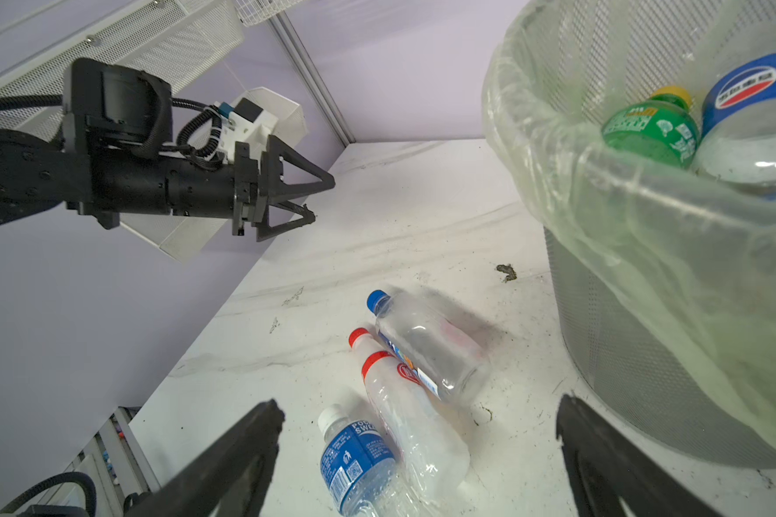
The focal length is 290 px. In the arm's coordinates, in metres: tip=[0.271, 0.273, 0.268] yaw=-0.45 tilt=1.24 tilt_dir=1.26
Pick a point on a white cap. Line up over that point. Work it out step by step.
White cap: at (334, 412)
Spot straight below the gripper: (520, 497)
Offset right in the picture ≈ -0.177 m
Offset up in the picture ≈ 0.069 m
Picture right, in the arm's axes = (cos(yaw), sin(yaw)) = (cos(-0.45), sin(-0.45)) = (0.900, -0.435)
Picture up, in the arm's axes = (-sin(yaw), cos(yaw)) = (0.435, 0.900)
Move = offset right * picture right + offset up * picture up = -0.177 * (0.900, -0.435) + 0.069 * (0.435, 0.900) = (-0.129, 0.139) m
Target = tip + move = (0.271, 0.273) + (-0.129, 0.139) = (0.142, 0.412) m
Length of the move = sqrt((-0.129)^2 + 0.139^2) = 0.190 m
Lined up to begin with (within 0.02 m)? 0.190 >= 0.02, so no
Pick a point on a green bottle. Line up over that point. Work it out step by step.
Green bottle: at (652, 129)
Spot straight below the gripper: (520, 497)
Offset right in the picture ≈ 0.142 m
Offset up in the picture ≈ 0.151 m
Picture right, in the arm's axes = (cos(yaw), sin(yaw)) = (cos(-0.45), sin(-0.45)) = (0.900, -0.435)
Picture up, in the arm's axes = (-sin(yaw), cos(yaw)) = (0.435, 0.900)
Move = offset right * picture right + offset up * picture up = 0.142 * (0.900, -0.435) + 0.151 * (0.435, 0.900) = (0.193, 0.074) m
Target = tip + move = (0.271, 0.273) + (0.193, 0.074) = (0.464, 0.347) m
Length of the move = sqrt(0.193^2 + 0.074^2) = 0.207 m
Lined up to begin with (within 0.02 m)? 0.207 >= 0.02, so no
